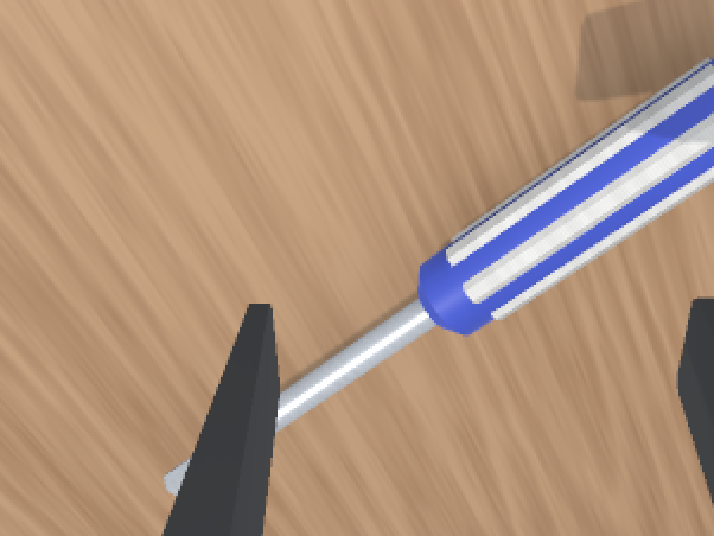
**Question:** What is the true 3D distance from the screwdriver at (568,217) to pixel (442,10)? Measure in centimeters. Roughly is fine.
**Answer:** I'd say 4 cm.

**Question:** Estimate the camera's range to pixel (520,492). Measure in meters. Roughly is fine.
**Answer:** Estimated at 0.23 m.

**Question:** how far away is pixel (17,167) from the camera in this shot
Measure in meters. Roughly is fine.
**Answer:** Estimated at 0.18 m.

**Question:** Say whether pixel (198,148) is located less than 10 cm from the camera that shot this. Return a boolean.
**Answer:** false

